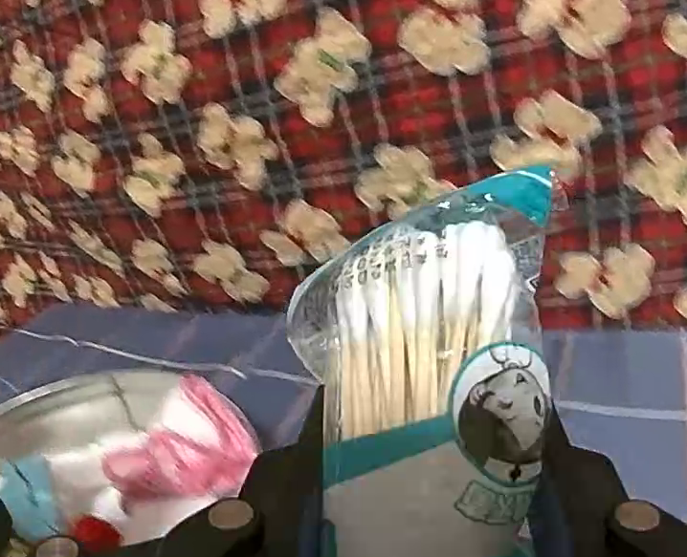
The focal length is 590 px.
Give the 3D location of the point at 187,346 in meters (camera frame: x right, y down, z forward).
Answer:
(-0.148, 0.064, 0.540)

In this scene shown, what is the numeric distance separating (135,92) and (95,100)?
5.7 centimetres

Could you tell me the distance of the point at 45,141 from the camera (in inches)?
21.97

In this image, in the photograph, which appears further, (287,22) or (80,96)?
(80,96)

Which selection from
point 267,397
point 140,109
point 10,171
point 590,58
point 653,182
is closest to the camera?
point 590,58

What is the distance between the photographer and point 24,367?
0.562 meters

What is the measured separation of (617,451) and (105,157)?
19.70 inches

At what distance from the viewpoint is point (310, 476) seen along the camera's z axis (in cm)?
9.1

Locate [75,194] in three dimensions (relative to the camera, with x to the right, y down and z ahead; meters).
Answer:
(-0.287, -0.085, 0.574)

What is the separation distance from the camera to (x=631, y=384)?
0.358 metres

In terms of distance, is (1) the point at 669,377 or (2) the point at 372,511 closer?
(2) the point at 372,511

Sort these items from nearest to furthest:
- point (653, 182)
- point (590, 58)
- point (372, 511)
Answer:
point (372, 511)
point (590, 58)
point (653, 182)

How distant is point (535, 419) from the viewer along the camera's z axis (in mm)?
90

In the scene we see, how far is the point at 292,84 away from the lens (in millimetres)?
419

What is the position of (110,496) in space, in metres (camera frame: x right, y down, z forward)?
(-0.156, 0.142, 0.347)

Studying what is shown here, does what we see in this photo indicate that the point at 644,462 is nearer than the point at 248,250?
Yes

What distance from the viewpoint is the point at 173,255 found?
0.562 meters

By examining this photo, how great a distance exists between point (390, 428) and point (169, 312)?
21.89 inches

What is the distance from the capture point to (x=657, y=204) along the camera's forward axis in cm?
37.3

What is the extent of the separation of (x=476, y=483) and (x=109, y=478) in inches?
11.60

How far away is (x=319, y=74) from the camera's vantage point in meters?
0.408

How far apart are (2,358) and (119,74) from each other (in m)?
0.351

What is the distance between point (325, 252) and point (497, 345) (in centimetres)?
39.9
